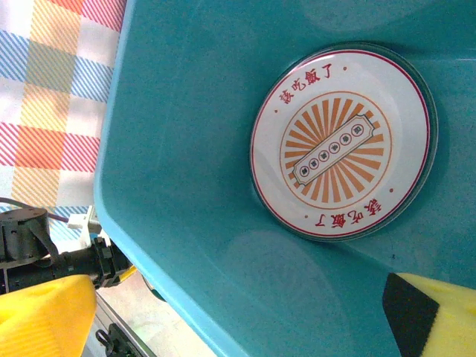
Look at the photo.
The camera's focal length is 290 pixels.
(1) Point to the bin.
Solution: [186, 223]
